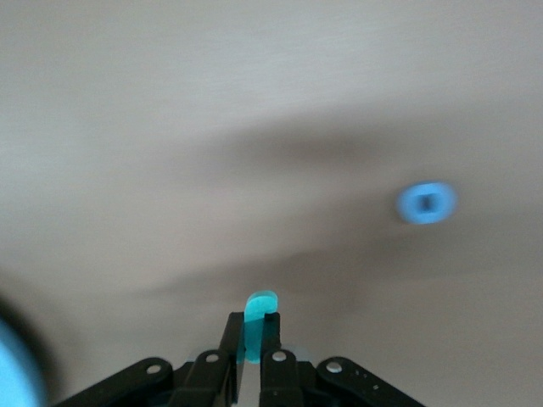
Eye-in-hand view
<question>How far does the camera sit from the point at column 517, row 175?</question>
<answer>18.5 centimeters</answer>
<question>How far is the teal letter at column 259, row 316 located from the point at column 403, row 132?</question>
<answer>12.6 centimeters</answer>
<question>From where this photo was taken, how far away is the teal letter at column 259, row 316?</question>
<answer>14.6 centimeters</answer>
